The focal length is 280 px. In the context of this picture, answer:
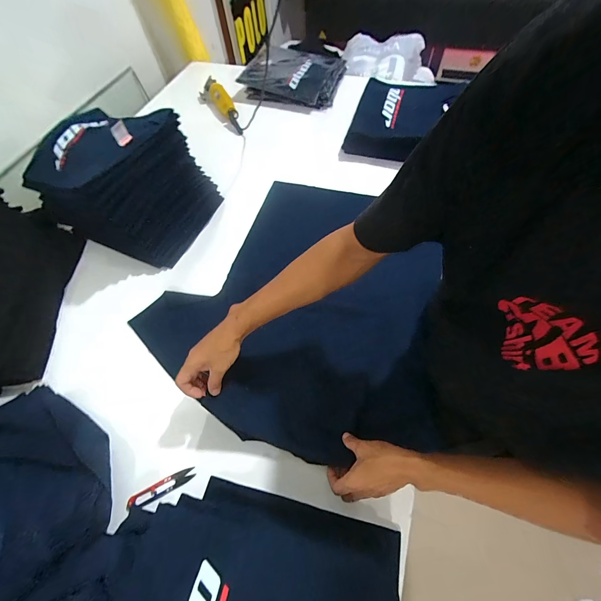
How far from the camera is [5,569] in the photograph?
410 mm

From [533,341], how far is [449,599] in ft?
4.51

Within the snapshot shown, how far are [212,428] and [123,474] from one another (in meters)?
0.17

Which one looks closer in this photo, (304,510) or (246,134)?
(304,510)

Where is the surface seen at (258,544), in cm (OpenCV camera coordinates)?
(-6.8, 38.9, 44.8)

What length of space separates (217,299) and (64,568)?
0.50m

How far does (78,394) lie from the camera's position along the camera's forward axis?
2.011ft

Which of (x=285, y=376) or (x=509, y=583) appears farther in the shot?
(x=509, y=583)

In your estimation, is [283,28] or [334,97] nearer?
[334,97]

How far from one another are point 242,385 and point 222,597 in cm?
29.3

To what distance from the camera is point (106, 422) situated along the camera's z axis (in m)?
0.58

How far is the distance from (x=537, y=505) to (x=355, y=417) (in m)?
0.28

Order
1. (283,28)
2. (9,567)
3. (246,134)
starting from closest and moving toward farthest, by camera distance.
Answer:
1. (9,567)
2. (246,134)
3. (283,28)

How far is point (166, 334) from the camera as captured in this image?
62.7cm

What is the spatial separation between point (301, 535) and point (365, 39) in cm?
175.3

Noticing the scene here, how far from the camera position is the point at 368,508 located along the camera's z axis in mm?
482

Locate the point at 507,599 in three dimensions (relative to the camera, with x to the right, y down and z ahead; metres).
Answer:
(0.768, 1.108, 1.042)

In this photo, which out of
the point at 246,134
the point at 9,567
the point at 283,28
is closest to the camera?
the point at 9,567

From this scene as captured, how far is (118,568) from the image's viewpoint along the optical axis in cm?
43.0

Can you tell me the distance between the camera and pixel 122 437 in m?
0.56

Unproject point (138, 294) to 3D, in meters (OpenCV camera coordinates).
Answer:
(-0.422, -0.015, 0.730)

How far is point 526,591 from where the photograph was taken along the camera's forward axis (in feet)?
3.42

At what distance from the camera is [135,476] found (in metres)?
0.52
